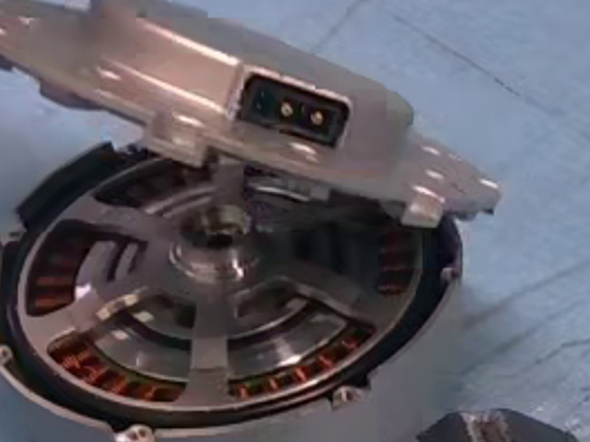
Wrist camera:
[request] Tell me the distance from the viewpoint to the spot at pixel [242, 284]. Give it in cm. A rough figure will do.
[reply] 17 cm
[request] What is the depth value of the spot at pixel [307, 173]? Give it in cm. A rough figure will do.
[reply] 15 cm
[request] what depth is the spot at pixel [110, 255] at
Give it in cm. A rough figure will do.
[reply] 18 cm
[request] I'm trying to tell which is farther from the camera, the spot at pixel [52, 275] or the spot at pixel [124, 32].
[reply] the spot at pixel [52, 275]
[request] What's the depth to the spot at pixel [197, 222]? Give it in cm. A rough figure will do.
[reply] 18 cm
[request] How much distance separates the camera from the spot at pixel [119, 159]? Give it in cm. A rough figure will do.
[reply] 20 cm
